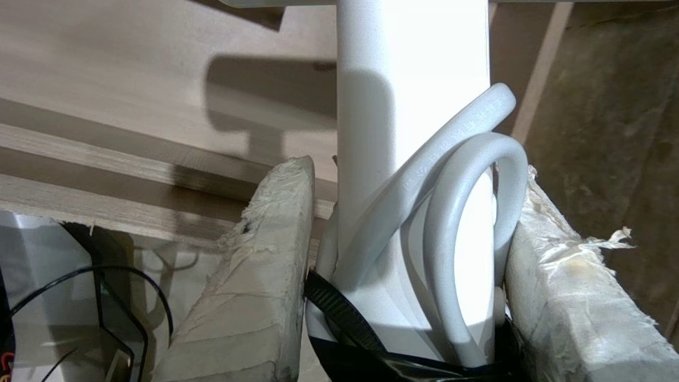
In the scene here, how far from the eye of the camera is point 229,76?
485 millimetres

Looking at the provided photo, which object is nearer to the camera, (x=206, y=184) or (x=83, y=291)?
(x=206, y=184)

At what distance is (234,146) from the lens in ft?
1.654

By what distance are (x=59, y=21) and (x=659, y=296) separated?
23.79 inches

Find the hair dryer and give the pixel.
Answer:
(414,120)

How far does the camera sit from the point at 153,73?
468 mm

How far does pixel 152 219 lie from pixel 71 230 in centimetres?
26.4

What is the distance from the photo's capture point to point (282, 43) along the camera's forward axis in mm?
489

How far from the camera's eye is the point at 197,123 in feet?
1.608

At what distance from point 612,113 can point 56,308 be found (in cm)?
65.6

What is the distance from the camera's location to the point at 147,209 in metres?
0.322

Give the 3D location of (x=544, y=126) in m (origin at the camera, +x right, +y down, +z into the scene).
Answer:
(0.266, -0.083, 0.571)

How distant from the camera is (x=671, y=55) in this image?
41.9 cm

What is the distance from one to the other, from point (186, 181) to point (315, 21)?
225 mm

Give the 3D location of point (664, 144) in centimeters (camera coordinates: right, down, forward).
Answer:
(30.7, -4.4, 40.5)

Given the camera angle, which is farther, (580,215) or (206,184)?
(580,215)

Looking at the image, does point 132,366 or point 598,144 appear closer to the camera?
point 598,144

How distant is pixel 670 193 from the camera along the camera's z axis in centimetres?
38.8
